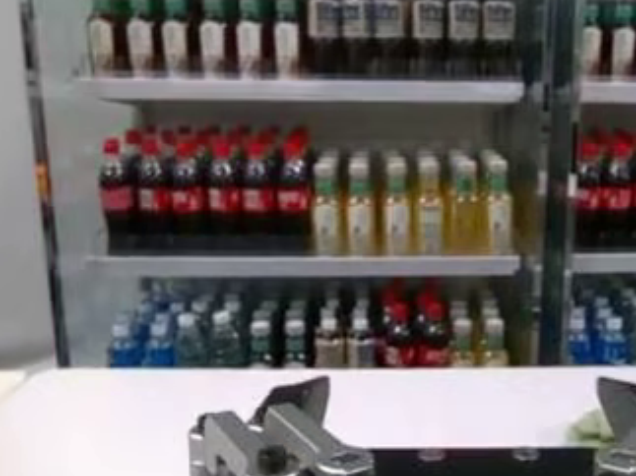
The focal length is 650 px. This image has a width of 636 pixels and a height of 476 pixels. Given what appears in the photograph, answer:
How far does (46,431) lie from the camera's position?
1.886ft

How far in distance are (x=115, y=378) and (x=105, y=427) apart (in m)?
0.091

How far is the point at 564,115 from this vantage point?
3.867ft

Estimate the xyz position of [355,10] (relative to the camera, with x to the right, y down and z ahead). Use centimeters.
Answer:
(7.8, -45.3, 129.7)

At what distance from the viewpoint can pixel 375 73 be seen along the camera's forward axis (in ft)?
4.354

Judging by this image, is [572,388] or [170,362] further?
[170,362]

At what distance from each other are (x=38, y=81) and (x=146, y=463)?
0.944 meters

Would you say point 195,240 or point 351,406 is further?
point 195,240

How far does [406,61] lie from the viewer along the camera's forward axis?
1.322m

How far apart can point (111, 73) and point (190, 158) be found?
0.736ft

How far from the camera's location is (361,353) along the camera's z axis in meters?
1.395

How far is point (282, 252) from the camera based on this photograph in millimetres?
1379

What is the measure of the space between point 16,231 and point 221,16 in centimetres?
109.9

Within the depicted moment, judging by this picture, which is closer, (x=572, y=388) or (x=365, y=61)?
(x=572, y=388)

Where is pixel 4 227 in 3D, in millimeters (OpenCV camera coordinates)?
(-905, -32, 2078)

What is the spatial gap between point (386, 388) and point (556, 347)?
76.8 cm

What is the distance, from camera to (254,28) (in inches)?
51.98

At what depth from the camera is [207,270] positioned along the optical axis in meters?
1.374

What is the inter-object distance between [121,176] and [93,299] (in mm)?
303

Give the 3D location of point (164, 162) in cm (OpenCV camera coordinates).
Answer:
(-30.3, -15.4, 138.3)

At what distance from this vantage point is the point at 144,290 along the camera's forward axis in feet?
5.460
